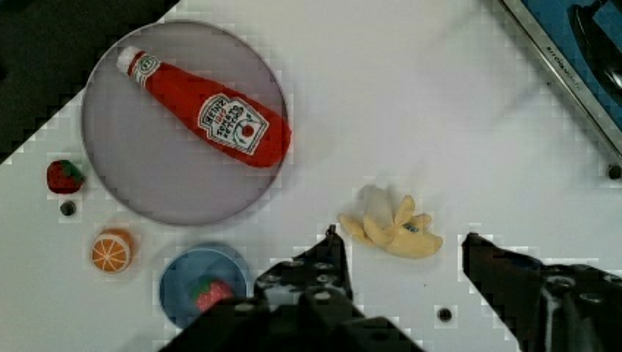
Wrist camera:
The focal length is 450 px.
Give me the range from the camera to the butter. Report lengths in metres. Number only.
No butter in this image
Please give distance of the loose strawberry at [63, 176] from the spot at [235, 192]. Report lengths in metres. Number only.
0.204
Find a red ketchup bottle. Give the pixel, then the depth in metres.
[209, 110], 0.517 m
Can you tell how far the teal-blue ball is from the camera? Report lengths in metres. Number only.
Not in this picture
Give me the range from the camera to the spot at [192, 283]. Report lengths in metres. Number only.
0.562
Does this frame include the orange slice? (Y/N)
Y
